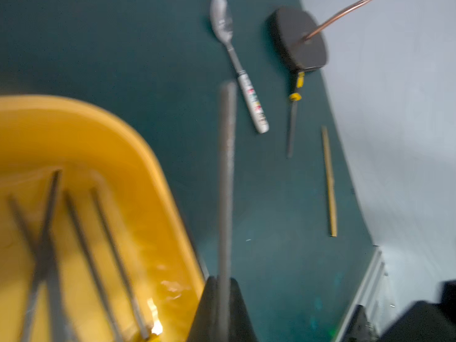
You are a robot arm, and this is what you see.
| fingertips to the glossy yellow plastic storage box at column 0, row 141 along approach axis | 3.6 centimeters. |
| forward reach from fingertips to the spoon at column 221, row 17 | 27.9 centimeters. |
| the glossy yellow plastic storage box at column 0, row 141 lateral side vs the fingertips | Left. |
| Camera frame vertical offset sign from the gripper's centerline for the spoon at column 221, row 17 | Up. |
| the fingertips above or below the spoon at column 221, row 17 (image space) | Below. |
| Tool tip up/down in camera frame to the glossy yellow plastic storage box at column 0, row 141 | Up. |
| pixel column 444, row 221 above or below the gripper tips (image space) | Above. |
